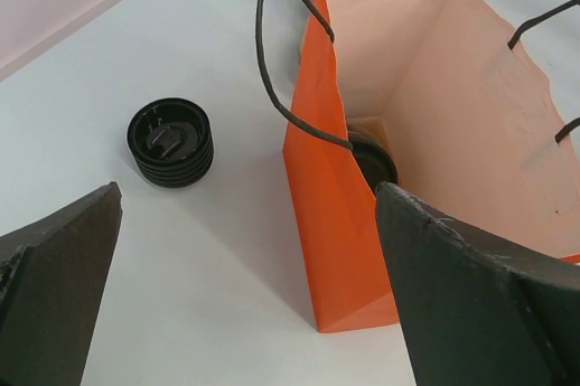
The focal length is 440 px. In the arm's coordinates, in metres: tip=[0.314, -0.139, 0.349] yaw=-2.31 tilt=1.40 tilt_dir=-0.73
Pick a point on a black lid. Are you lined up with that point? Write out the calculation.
Black lid: pixel (169, 137)
Going straight down, the gripper lands at: (250, 326)
Offset right in the image ≈ -0.090 m
Offset up in the image ≈ 0.192 m
Image right, in the arm's axes = (cos(yaw), sin(yaw)) = (cos(-2.31), sin(-2.31)) = (-0.674, -0.739)
Image up, in the arm's axes = (-sin(yaw), cos(yaw)) = (0.739, -0.674)
Move = offset right × image right + offset up × image up = -0.090 × (-0.674, -0.739) + 0.192 × (0.739, -0.674) = (0.203, -0.063) m
Target = tip + move = (0.314, -0.139) + (0.203, -0.063) = (0.517, -0.202) m
Length of the move = √(0.203² + (-0.063)²) = 0.213 m
Lined up (within 0.02 m)? 0.213 ≥ 0.02, so no
